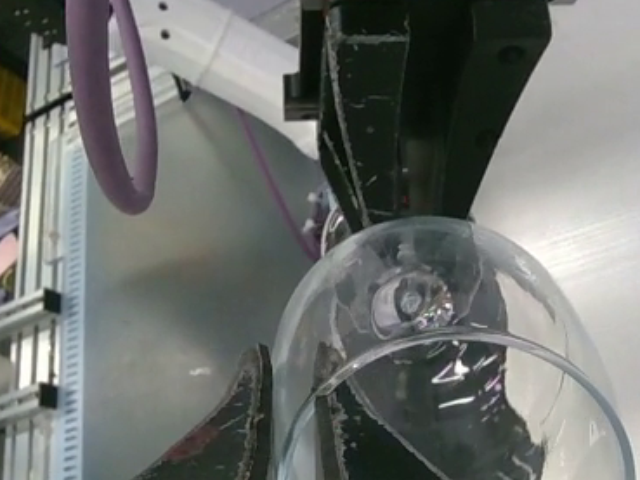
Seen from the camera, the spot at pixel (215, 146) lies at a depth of 81 centimetres.
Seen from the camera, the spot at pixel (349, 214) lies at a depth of 26 centimetres.
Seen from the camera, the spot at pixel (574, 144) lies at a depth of 59 centimetres.
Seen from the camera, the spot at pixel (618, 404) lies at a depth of 50 centimetres.
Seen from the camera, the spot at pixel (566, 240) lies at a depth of 56 centimetres.
